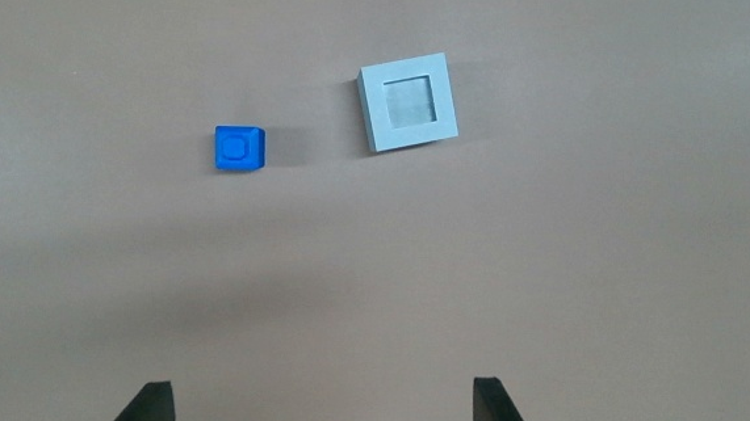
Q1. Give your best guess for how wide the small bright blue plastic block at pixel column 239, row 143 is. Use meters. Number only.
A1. 0.052

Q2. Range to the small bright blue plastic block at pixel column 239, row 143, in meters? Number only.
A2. 0.531

